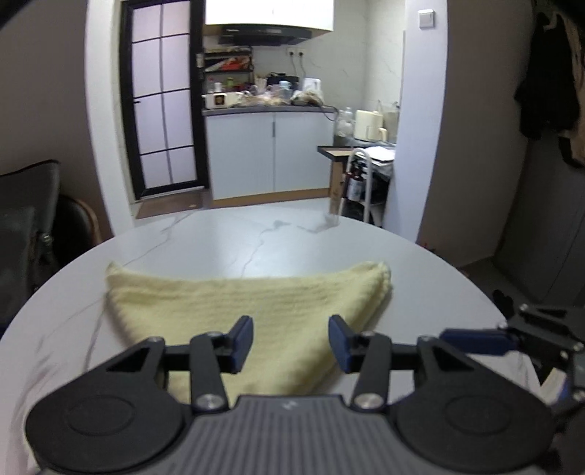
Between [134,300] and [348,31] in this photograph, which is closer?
[134,300]

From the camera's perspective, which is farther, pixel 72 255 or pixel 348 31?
pixel 348 31

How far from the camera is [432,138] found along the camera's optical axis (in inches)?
34.63

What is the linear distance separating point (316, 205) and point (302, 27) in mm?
1461

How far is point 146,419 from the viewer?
48 mm

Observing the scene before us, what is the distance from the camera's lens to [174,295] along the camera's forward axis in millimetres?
228

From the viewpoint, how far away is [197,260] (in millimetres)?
303

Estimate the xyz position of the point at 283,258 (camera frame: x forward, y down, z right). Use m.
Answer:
(0.311, 0.000, -0.007)

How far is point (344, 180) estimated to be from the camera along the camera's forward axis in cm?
130.6

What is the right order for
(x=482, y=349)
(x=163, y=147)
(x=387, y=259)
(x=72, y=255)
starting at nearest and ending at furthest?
(x=482, y=349), (x=387, y=259), (x=72, y=255), (x=163, y=147)

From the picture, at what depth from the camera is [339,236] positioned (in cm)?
35.6

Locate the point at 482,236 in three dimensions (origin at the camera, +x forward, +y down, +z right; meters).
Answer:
(1.328, -0.130, 1.168)

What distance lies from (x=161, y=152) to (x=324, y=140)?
4.638 feet

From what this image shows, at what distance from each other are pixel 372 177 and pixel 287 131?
0.924 meters

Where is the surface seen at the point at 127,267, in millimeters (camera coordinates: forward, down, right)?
(287, 11, -197)

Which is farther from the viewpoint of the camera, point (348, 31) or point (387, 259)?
point (348, 31)

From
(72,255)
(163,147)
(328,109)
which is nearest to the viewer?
(72,255)

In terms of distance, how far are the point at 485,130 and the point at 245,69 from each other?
1.813 m

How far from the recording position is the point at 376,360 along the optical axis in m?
0.080

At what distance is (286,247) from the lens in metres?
0.330

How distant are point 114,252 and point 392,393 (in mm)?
360

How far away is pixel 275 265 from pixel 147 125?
2.309 m

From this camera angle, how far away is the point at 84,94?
1.435 ft
